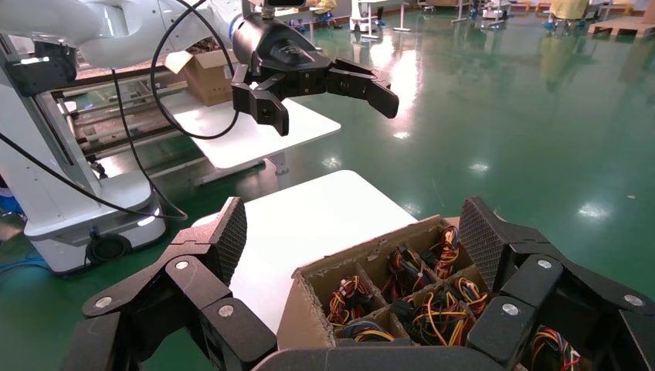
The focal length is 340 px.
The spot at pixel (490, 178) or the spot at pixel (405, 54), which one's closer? spot at pixel (490, 178)
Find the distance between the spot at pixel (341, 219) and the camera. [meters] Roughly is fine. 1.0
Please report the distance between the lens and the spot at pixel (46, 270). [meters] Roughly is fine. 1.8
